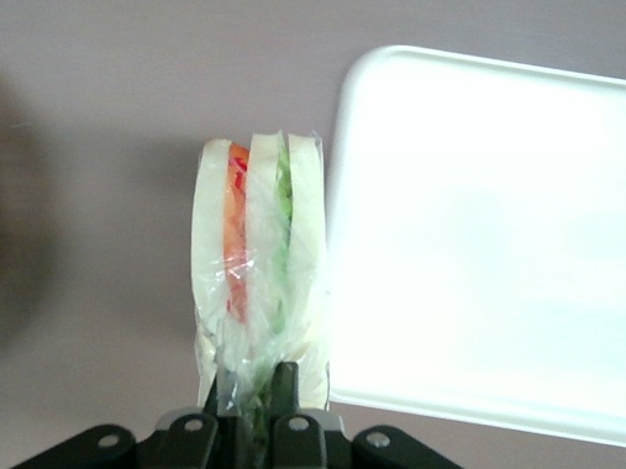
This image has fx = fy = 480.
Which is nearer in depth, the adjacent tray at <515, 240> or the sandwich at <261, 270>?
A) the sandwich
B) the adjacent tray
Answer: A)
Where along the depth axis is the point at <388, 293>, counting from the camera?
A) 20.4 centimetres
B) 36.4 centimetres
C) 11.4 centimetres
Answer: B)
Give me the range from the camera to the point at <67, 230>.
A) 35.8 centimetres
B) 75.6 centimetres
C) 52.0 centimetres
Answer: A)
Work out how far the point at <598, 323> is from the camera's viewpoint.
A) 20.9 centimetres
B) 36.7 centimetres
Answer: B)
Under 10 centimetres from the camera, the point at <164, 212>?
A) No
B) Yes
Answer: A)
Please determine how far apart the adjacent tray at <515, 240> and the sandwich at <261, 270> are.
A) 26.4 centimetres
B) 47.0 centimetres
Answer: A)
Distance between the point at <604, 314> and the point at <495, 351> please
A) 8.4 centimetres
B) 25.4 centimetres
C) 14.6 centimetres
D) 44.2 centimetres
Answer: A)
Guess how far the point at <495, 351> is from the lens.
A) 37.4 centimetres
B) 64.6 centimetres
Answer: A)
